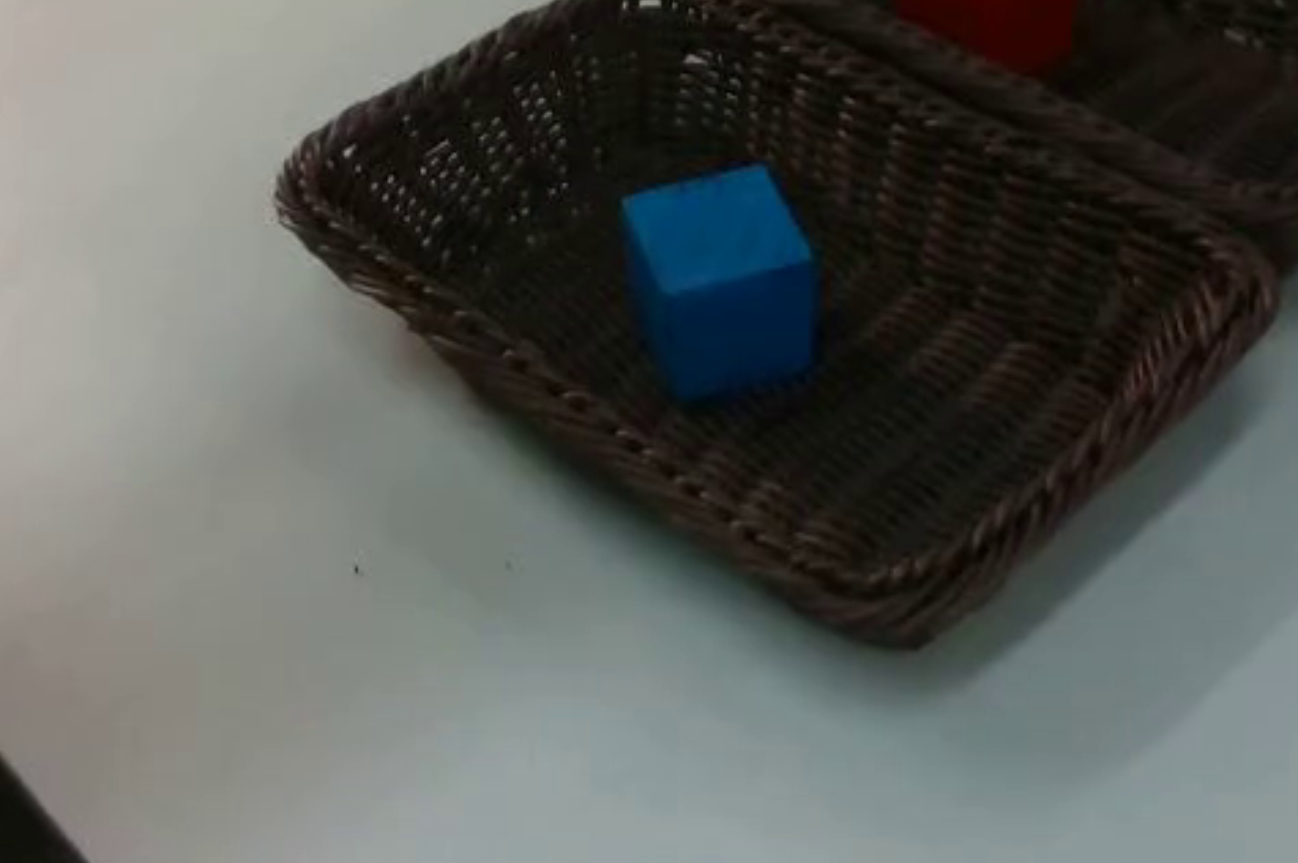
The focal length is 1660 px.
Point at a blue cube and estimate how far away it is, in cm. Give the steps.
Pixel: (722, 271)
Edges: (699, 179), (751, 386)
Size in the image = √((751 - 699)² + (386 - 179)²) = 213 px
True size ≈ 6.8 cm
Depth = focal length × true size / size in the image = 1660 × 6.8 / 213 = 53.0 cm
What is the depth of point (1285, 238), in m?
0.520
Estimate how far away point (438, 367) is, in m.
0.582
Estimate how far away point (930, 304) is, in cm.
57.0
